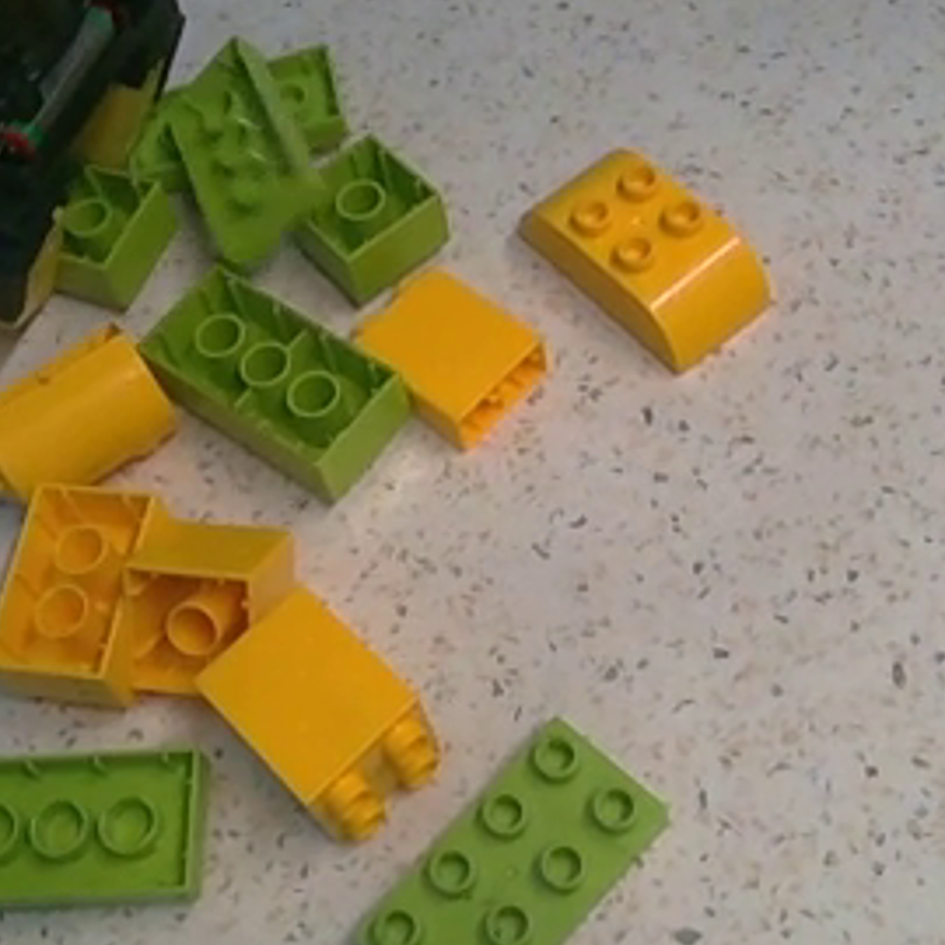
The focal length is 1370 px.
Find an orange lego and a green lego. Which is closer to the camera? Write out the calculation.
Orange lego: at (638, 243), depth ≈ 34.0 cm
Green lego: at (512, 876), depth ≈ 27.9 cm
Comparison: 27.9 < 34.0
Closer: green lego
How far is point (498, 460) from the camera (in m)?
0.339
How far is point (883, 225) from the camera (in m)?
0.354
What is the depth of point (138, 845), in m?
0.293
